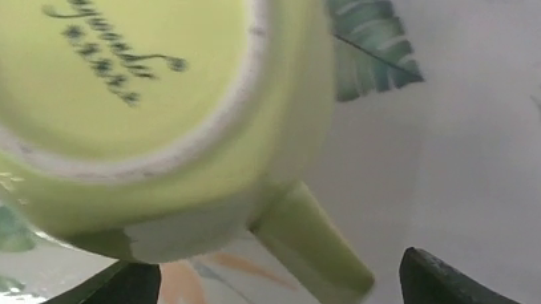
Query: Is the gripper more to the left than the mug is?
Result: nope
Query: camera to the mug distance pls
Result: approx. 3.0 inches
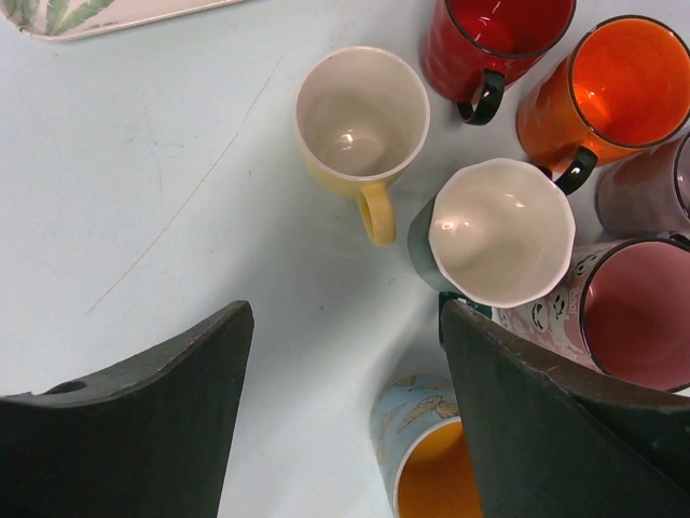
Query: Is the gripper more to the left than the tray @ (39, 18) is?
Result: nope
Query: camera to the pale pink ceramic mug @ (615, 317) distance pls
Result: approx. 12.2 inches
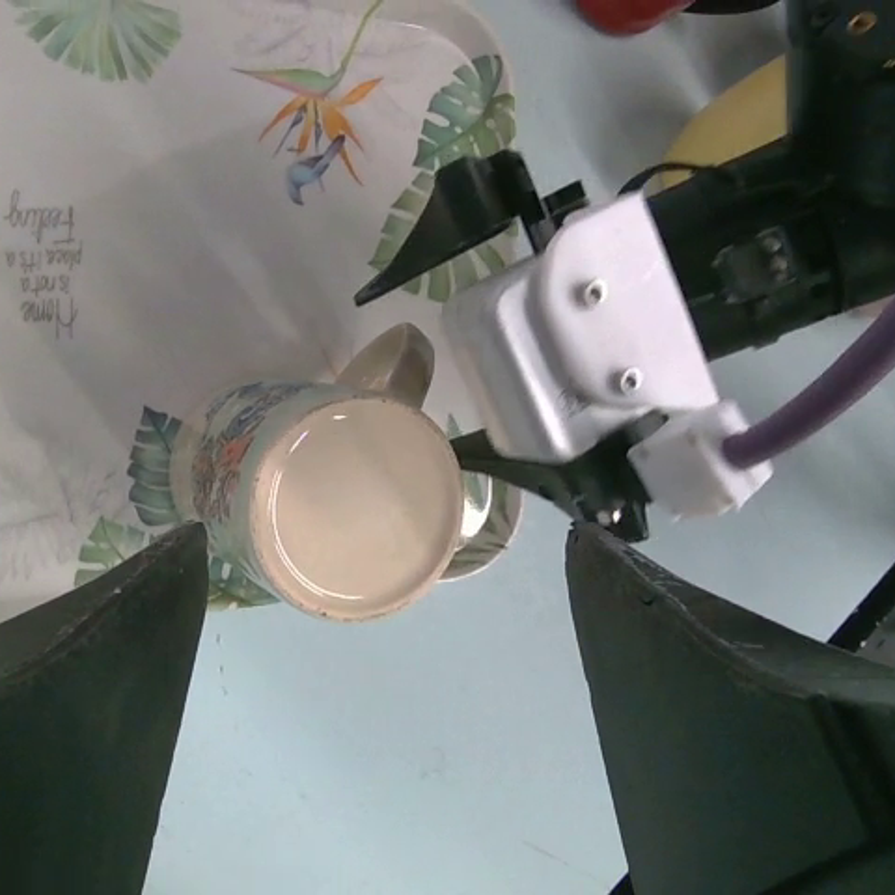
Query: Is the gripper more to the left than the tray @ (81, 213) is?
Result: nope
Query: camera to the tray distance pls
Result: approx. 12.8 inches
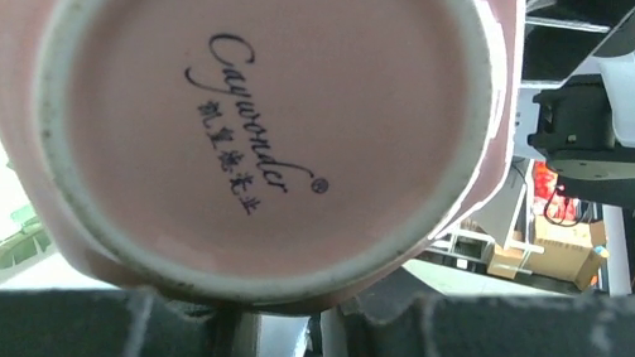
Query: camera to the pink mug distance pls
Result: approx. 2.4 inches
